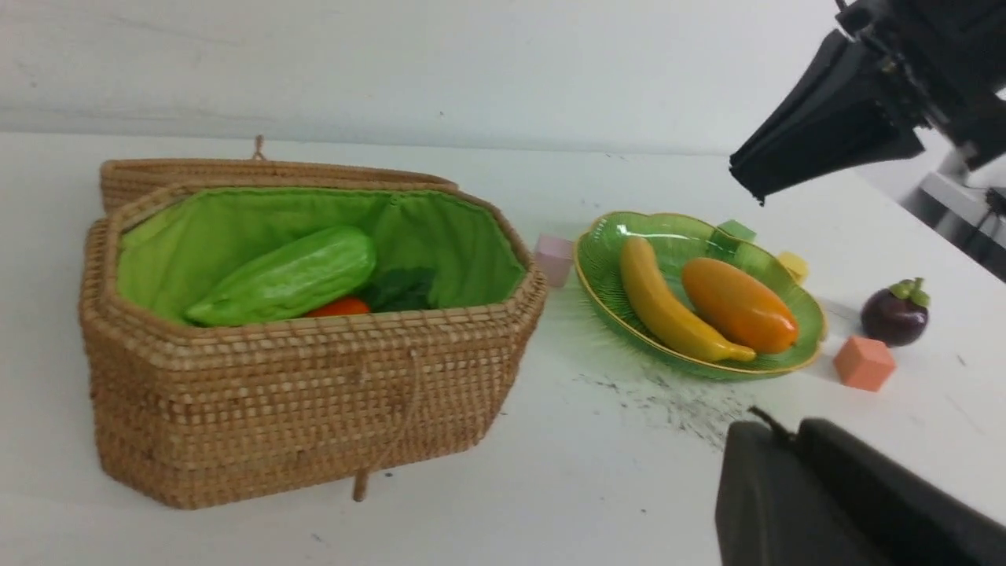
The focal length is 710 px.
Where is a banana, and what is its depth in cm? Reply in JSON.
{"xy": [682, 331], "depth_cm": 60.6}
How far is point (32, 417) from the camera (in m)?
0.427
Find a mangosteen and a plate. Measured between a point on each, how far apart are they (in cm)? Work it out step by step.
Mangosteen: pixel (896, 309), depth ≈ 70.6 cm
Plate: pixel (686, 238), depth ≈ 75.4 cm
Gap in the image plane ≈ 20.8 cm
Depth gap = 75.4 − 70.6 = 4.8 cm
Straight-line distance = √(gap in the image plane² + depth gap²) = √(20.8² + 4.8²) = 21.3 cm
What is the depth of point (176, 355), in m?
0.342
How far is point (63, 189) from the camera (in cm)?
60.7
